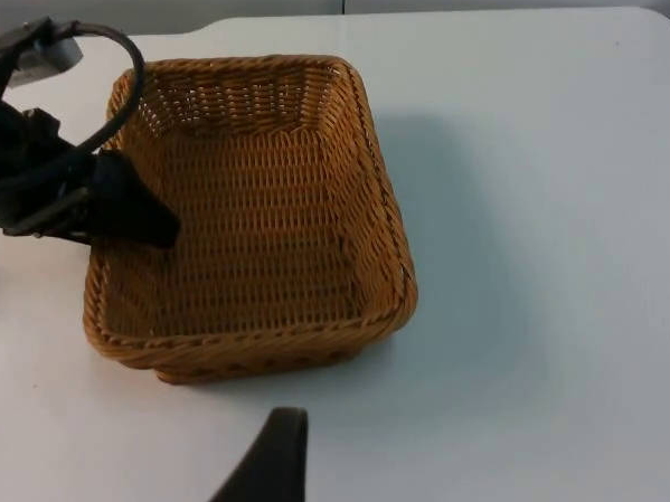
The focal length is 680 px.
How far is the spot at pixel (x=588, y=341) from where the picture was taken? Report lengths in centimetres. 46.5 centimetres
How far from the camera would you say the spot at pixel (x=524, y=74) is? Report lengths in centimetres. 68.0 centimetres
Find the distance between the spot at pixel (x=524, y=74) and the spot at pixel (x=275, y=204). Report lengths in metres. 0.302 metres
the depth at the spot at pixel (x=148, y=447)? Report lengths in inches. 16.0 inches
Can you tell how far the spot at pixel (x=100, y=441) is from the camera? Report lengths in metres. 0.410 metres
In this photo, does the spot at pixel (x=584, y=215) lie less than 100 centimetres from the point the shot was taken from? yes
